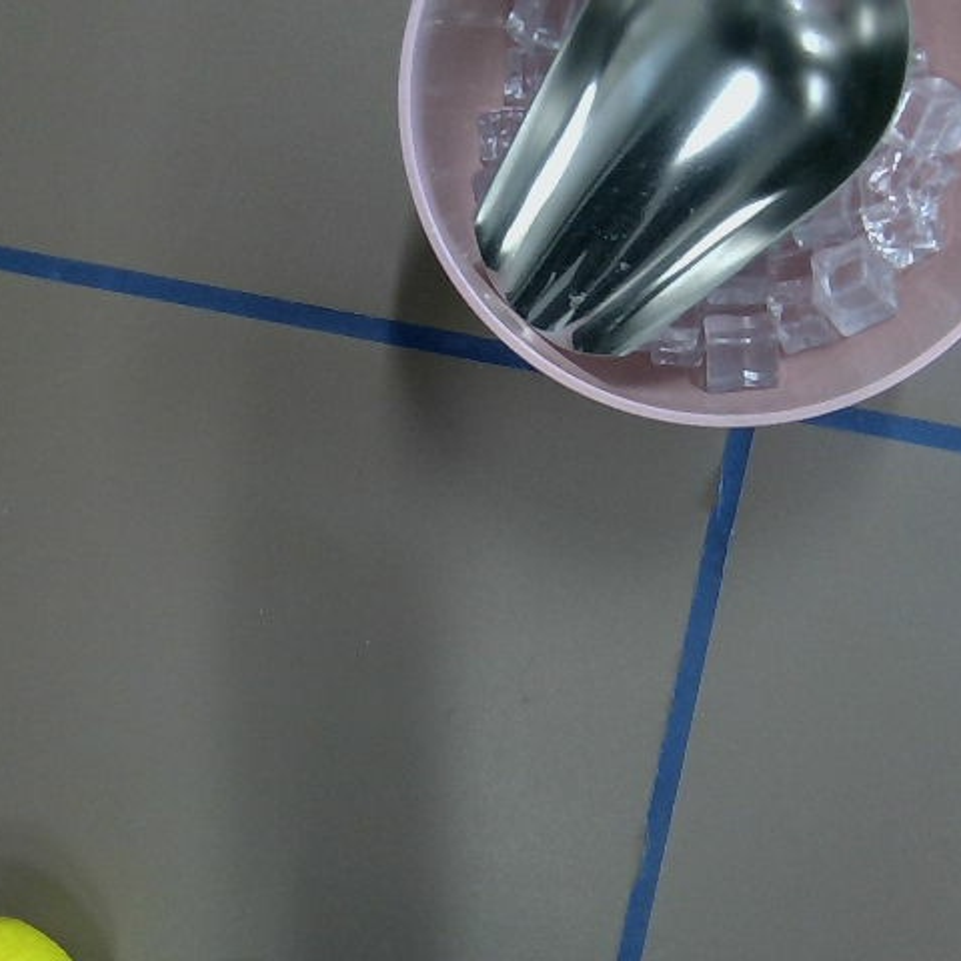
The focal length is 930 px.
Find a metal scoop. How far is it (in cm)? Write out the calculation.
Pixel: (691, 125)
Endpoints: (549, 77), (807, 210)
Size in pixels = √((807 − 549)² + (210 − 77)²) = 290 px
True size ≈ 9.2 cm
Distance = focal length × true size ÷ size in pixels = 930 × 9.2 ÷ 290 = 29.5 cm
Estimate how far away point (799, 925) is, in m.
0.388
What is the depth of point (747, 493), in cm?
37.9
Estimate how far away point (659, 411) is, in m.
0.286
